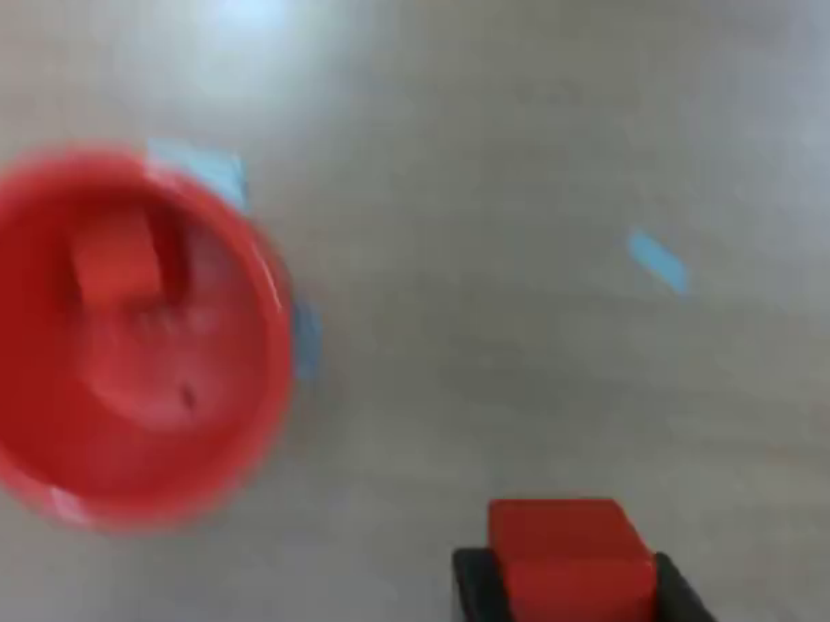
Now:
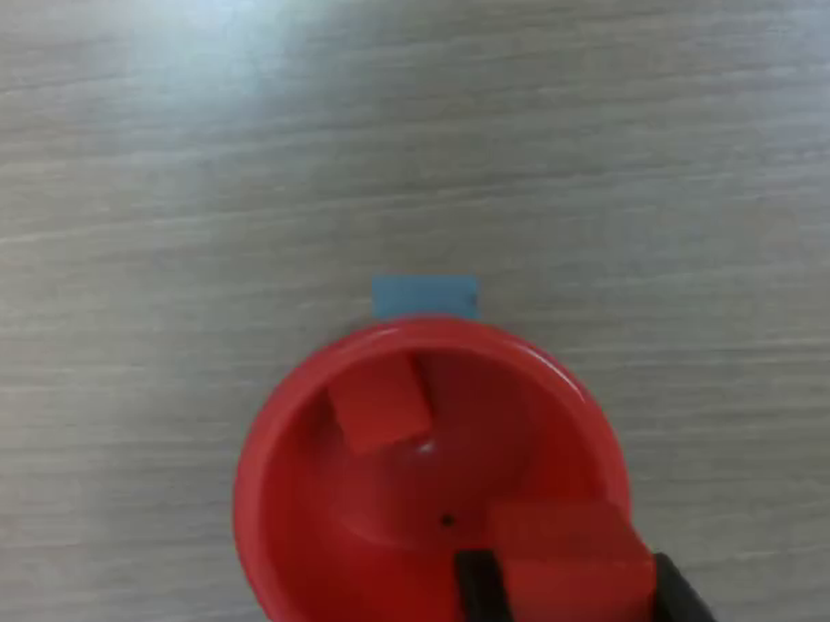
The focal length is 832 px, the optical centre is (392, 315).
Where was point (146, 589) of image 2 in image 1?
out of view
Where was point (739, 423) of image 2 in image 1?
[472, 345]
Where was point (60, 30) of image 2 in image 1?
out of view
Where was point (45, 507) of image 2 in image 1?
out of view
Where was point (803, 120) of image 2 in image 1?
[564, 74]
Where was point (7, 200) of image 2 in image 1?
out of view
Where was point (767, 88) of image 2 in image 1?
[536, 37]
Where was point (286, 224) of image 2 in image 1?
[76, 87]
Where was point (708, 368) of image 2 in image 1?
[451, 290]
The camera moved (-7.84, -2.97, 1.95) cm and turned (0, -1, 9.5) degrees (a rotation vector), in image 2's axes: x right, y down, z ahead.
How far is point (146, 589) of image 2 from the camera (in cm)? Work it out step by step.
Match in image 1: out of view, so can't triangulate
Depth by eye ≈ 28.3 cm
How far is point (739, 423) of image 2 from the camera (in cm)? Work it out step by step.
Match in image 1: (472, 345)
Lens distortion: small
With the camera's turn undone = (472, 345) rotated by (0, 1, -9.5) degrees = (490, 330)
Parallax in x = 490 - 739 = -249 px
Pixels from centre = 490 - 392 = 98 px
Depth = (focal length · move right - pixels from centre · move ahead) / parallax = (832 · (-7.84) - 98 · 1.95) / (-249) = (-6522.88 - 191.1) / (-249) = -6713.98 / (-249) = 27.0 cm
